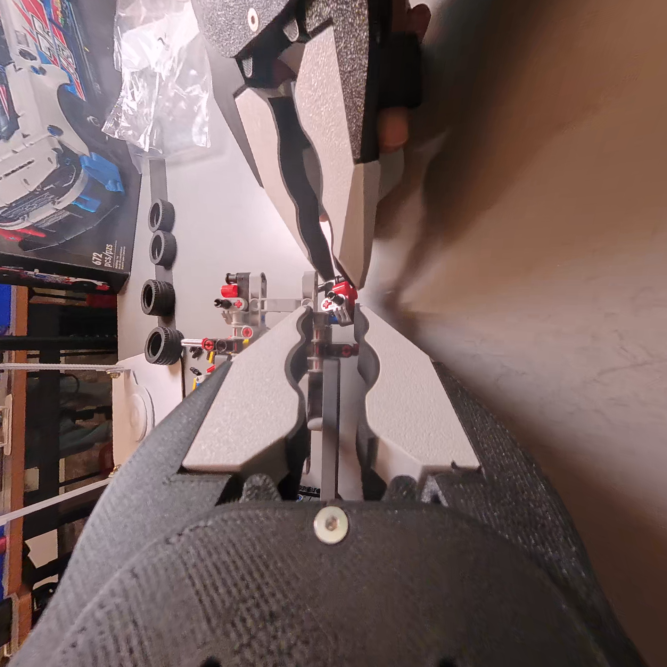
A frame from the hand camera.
Question: The surface at (61, 40) vs the surface at (552, 425): is the first one farther from the camera? Write 1 for yes and 0 for no.
Answer: 1

Question: The surface at (489, 463) vs the surface at (312, 401): is the first one farther from the camera? Write 1 for yes and 0 for no.
Answer: 0

Question: The surface at (470, 9) vs the surface at (190, 406): is the first one farther from the camera? Write 1 for yes and 0 for no.
Answer: 1

Question: Quick one: depth of the surface at (642, 634) (mm)?
Answer: 108

Question: Between the surface at (470, 9) and the surface at (61, 40), what's the distance (mm)?
Answer: 466

